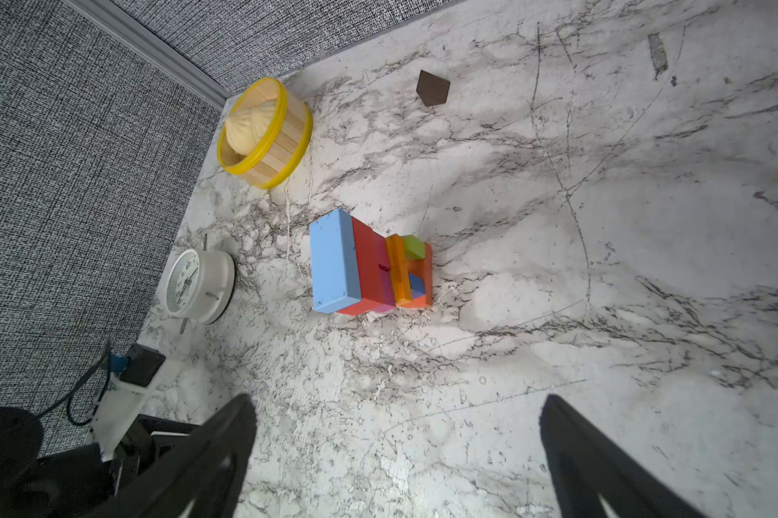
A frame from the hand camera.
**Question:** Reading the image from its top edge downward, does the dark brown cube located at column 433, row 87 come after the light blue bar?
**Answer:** No

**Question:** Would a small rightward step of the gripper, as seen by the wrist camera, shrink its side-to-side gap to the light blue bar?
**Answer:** No

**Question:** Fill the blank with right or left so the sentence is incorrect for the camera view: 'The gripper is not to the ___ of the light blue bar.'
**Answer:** Right

